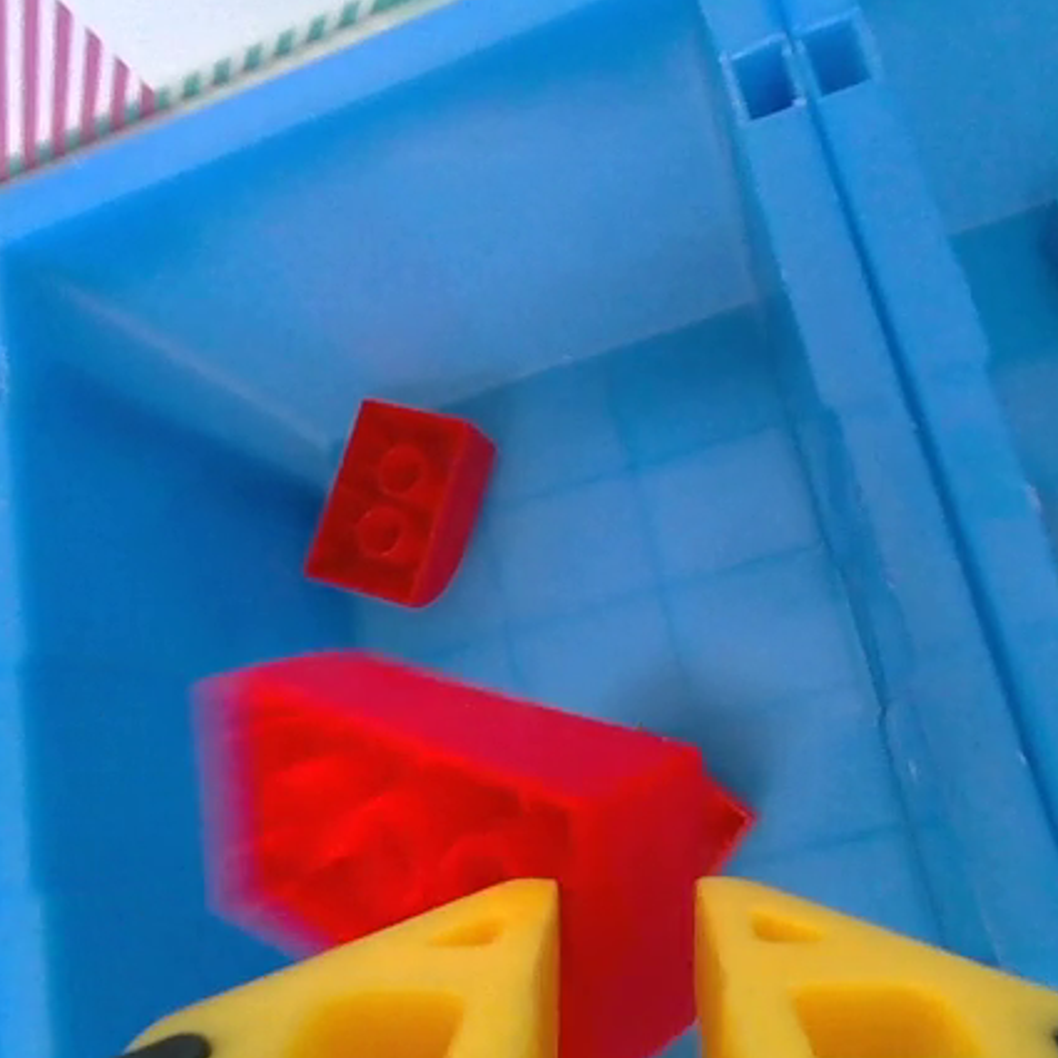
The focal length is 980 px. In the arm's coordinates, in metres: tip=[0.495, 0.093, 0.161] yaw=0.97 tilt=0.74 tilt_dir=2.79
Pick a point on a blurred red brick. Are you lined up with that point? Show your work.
Blurred red brick: pixel (461, 835)
Going straight down, the gripper lands at: (635, 925)
Offset right in the picture ≈ -0.019 m
Offset up in the picture ≈ 0.009 m
Picture right, in the arm's axes = (cos(yaw), sin(yaw)) = (cos(0.97), sin(0.97)) = (0.565, 0.825)
Picture up, in the arm's axes = (-sin(yaw), cos(yaw)) = (-0.825, 0.565)
Move = offset right × picture right + offset up × picture up = -0.019 × (0.565, 0.825) + 0.009 × (-0.825, 0.565) = (-0.018, -0.011) m
New position = tip + move = (0.495, 0.093) + (-0.018, -0.011) = (0.477, 0.082) m
Length of the move = √((-0.018)² + (-0.011)²) = 0.021 m
Lined up (within 0.02 m)? 0.021 ≥ 0.02, so no
